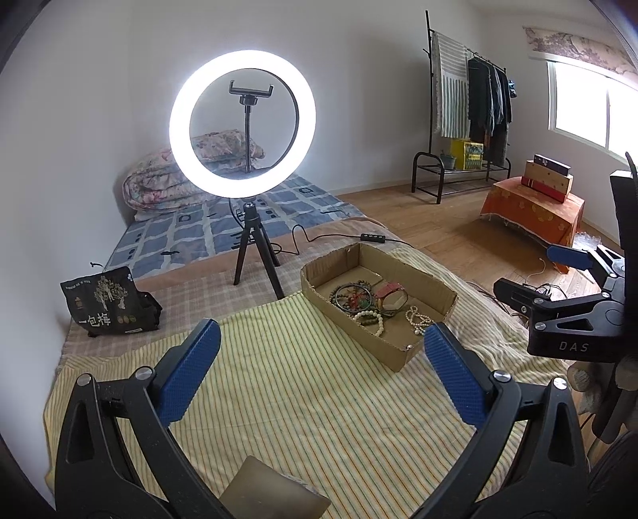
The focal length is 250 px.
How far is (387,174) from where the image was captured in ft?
6.966

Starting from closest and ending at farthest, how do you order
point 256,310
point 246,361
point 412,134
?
point 246,361 < point 256,310 < point 412,134

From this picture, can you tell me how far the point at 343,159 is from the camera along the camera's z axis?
1.893 m

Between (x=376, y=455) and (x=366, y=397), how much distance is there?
90 mm

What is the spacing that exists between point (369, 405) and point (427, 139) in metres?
2.471

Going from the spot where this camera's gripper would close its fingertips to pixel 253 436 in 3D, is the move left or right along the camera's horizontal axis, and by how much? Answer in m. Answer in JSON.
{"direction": "left", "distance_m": 0.089}

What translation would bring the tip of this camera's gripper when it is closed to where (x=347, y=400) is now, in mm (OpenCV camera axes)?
(39, 173, 167)

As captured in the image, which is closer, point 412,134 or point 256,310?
point 256,310

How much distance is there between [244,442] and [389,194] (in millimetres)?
2038

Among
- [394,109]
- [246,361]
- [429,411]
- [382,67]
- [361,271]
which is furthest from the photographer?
[394,109]

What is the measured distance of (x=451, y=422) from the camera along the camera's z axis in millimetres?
241

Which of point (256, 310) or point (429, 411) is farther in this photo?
point (256, 310)

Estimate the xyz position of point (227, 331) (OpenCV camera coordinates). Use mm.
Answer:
(-169, 147, 412)

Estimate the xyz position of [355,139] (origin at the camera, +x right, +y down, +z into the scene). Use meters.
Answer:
(0.285, -0.909, 1.842)

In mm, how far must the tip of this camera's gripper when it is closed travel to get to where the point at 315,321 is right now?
318

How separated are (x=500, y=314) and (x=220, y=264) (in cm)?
67.5

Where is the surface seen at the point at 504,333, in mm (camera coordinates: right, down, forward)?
(357, 158, 356)

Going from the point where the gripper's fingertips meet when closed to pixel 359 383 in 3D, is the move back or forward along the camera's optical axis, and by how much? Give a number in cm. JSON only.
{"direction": "forward", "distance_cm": 19.1}

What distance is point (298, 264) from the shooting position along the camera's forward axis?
1.966 ft

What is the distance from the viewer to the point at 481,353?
323 millimetres

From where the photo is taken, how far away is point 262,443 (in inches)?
9.50

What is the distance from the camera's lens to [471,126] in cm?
184.0

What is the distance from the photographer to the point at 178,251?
70.2 centimetres

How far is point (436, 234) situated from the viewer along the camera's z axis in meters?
1.368

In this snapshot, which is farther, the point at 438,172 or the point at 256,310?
the point at 438,172

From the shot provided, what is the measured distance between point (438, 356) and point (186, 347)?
0.102 m

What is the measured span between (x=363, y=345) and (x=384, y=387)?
0.081 metres
